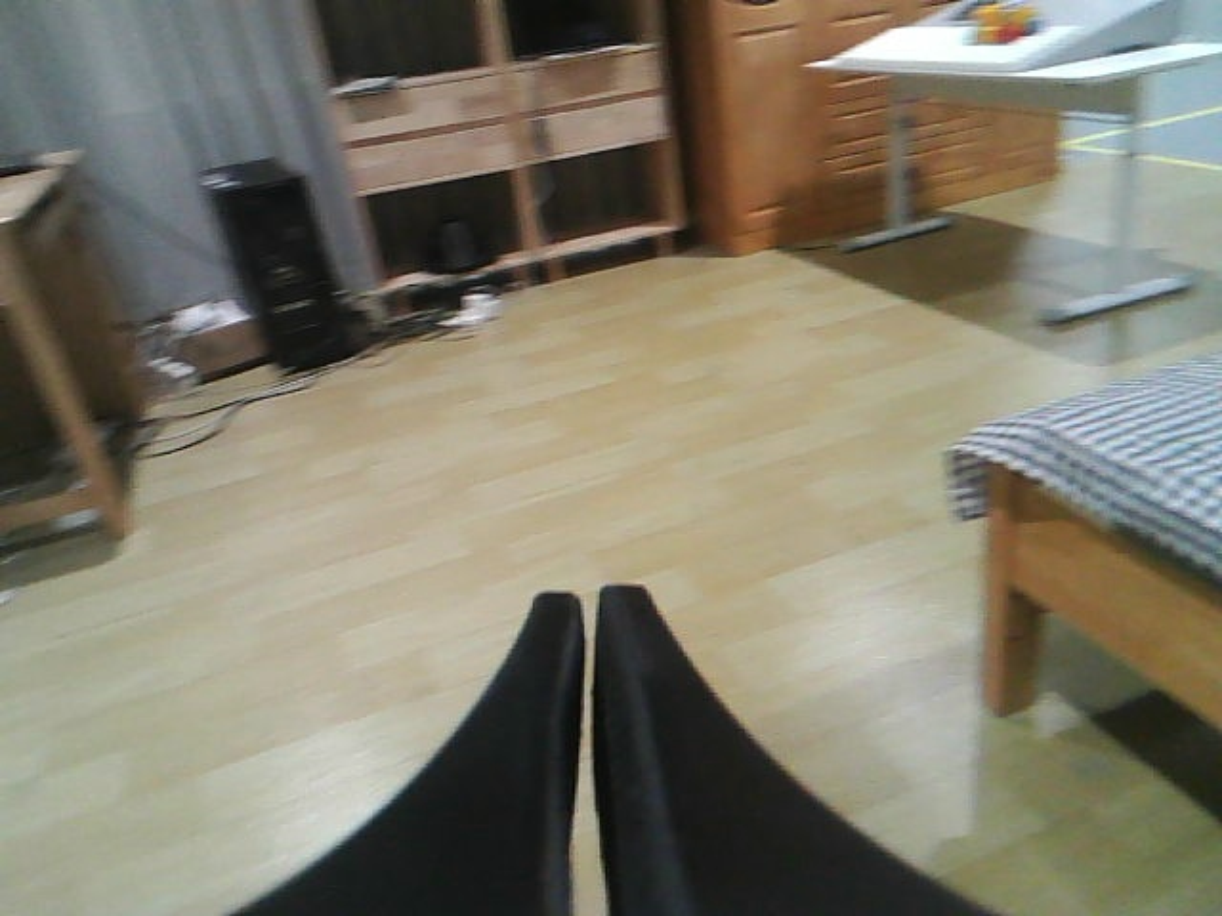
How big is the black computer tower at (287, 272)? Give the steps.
Physical span ≈ 67.6 cm
Edge pixels: (246, 162), (322, 364)
Span in pixels = √((322 - 246)² + (364 - 162)²) = 216 px
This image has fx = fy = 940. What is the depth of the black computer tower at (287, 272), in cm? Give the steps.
Depth = focal length × physical span / span in pixels = 940 × 67.6 / 216 = 294.2 cm
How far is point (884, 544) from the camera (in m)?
1.454
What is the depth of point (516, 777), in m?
0.076
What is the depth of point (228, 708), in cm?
156.6
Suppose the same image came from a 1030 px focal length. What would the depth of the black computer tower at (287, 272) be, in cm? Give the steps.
Depth = focal length × physical span / span in pixels = 1030 × 67.6 / 216 = 322.4 cm
